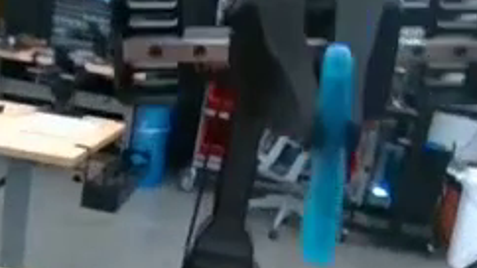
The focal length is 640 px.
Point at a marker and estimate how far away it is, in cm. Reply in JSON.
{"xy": [328, 154], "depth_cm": 23.4}
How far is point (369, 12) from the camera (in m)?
0.270
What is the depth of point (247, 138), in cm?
69.1
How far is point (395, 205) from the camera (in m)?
4.069
